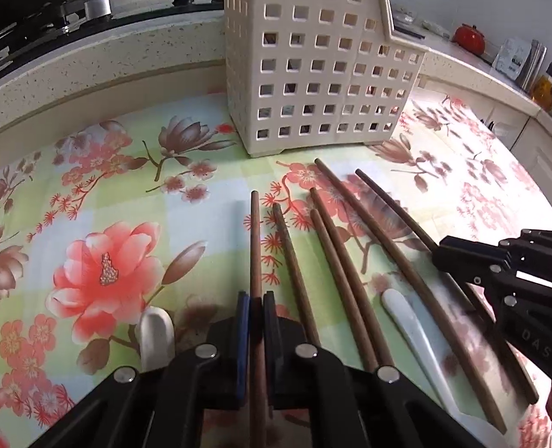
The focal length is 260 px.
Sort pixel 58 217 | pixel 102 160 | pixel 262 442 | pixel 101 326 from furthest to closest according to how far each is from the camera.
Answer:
pixel 102 160 → pixel 58 217 → pixel 101 326 → pixel 262 442

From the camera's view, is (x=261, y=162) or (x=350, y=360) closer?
(x=350, y=360)

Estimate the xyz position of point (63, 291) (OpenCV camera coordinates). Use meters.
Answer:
(-0.128, 0.040, 0.118)

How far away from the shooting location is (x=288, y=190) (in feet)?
0.598

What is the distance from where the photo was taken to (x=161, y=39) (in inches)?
6.13

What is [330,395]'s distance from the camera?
0.057 metres

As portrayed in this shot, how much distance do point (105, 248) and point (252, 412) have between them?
12.7 centimetres

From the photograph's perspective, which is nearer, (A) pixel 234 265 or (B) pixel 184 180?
(A) pixel 234 265

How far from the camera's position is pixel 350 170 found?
0.204 metres

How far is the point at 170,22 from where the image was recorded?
0.529 feet

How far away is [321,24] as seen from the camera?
12.3cm

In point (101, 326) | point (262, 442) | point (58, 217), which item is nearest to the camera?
point (262, 442)

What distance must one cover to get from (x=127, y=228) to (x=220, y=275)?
7.0 cm

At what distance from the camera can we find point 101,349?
0.104 metres

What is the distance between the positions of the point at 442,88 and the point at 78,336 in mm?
502

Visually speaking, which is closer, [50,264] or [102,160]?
[50,264]

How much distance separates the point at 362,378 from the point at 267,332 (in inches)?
1.48

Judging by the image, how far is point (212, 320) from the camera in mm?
124

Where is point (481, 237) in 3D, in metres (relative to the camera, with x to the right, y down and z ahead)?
(0.181, 0.009, 0.181)

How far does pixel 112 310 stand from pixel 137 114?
0.188m

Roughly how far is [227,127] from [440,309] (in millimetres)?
218

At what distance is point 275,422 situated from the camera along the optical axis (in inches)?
3.80

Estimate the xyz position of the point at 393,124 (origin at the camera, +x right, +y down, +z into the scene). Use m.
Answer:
(0.109, -0.091, 0.214)
